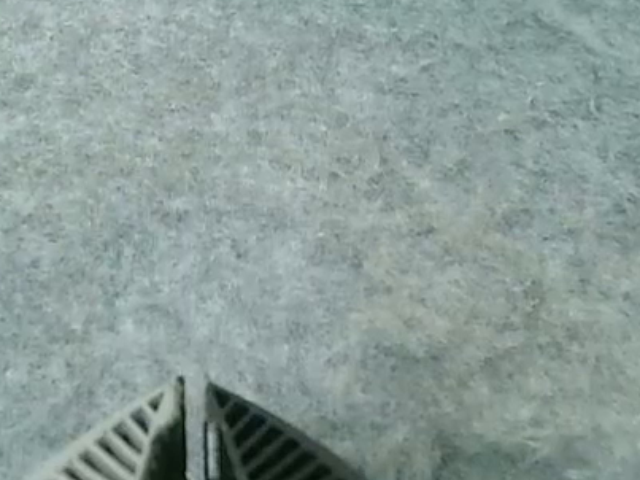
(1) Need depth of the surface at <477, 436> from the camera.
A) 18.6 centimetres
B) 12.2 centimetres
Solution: A) 18.6 centimetres
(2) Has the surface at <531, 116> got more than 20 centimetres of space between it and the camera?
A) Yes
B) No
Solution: A) Yes
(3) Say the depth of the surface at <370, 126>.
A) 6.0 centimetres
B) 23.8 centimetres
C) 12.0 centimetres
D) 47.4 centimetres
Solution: B) 23.8 centimetres
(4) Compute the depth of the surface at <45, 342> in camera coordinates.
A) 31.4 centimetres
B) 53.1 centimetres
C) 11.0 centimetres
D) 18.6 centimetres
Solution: D) 18.6 centimetres
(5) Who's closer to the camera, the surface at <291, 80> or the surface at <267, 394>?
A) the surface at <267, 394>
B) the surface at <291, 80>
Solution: A) the surface at <267, 394>
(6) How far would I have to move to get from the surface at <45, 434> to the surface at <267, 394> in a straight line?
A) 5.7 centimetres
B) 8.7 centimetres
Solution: A) 5.7 centimetres
